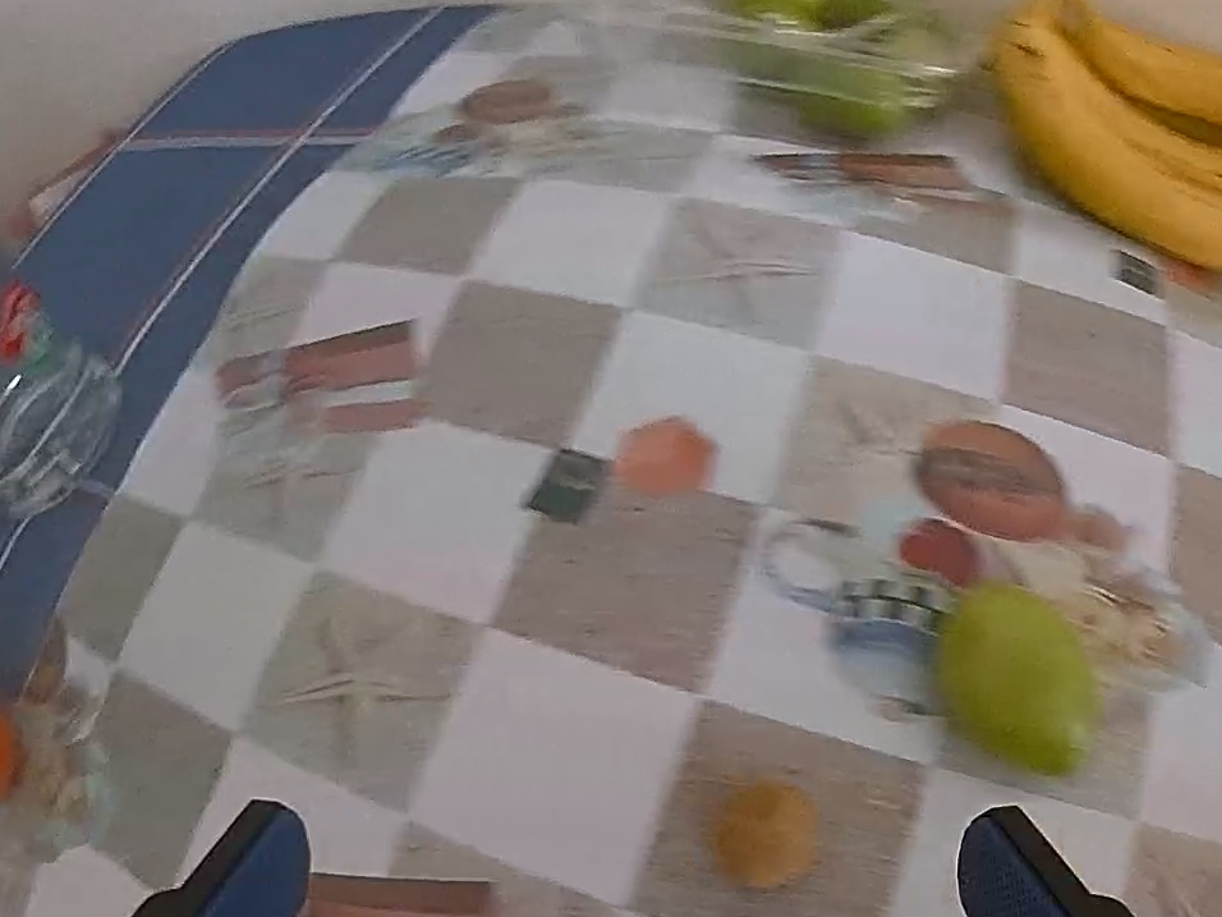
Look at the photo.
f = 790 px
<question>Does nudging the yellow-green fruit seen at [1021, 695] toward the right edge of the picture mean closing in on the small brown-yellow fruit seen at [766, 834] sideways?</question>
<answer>No</answer>
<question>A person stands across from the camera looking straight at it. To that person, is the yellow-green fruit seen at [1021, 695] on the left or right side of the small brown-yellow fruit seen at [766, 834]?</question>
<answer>Left</answer>
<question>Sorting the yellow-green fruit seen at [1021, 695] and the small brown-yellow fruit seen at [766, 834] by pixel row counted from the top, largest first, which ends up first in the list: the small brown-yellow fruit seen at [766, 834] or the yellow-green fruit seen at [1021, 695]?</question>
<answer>The small brown-yellow fruit</answer>
